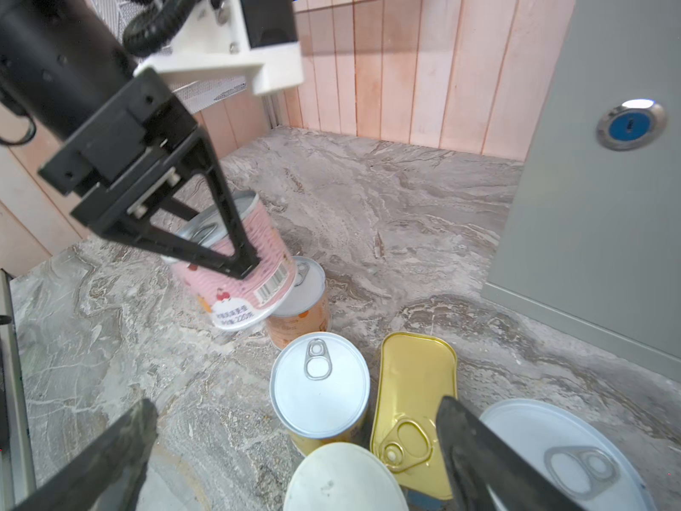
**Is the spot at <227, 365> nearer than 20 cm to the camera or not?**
No

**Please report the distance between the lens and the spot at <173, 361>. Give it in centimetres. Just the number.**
29.9

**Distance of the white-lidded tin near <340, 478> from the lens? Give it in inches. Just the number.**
6.3

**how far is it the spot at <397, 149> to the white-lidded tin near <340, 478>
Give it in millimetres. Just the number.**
556

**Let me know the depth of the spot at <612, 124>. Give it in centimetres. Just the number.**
19.7

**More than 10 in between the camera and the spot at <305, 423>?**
No

